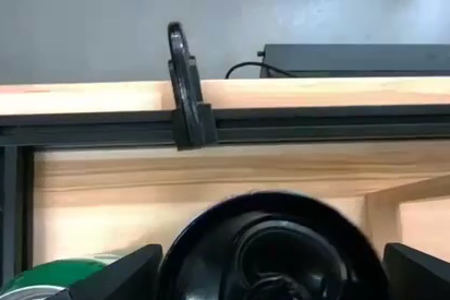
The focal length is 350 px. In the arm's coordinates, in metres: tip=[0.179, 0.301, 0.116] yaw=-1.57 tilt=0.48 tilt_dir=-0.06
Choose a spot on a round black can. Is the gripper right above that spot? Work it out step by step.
Round black can: at (272, 295)
Where the gripper would land: (276, 260)
Error right in the image ~ -0.003 m
Error up in the image ~ -0.009 m
Image right, in the arm's axes = (cos(yaw), sin(yaw)) = (cos(-1.57), sin(-1.57)) = (0.001, -1.000)
Image up, in the arm's axes = (-sin(yaw), cos(yaw)) = (1.000, 0.001)
Move = error right * image right + error up * image up = -0.003 * (0.001, -1.000) + (-0.009) * (1.000, 0.001) = (-0.009, 0.003) m
Target = tip + move = (0.179, 0.301) + (-0.009, 0.003) = (0.170, 0.304) m
Distance to move = sqrt((-0.009)**2 + 0.003**2) = 0.009 m
Lined up (within 0.02 m)? 0.009 < 0.02, so yes
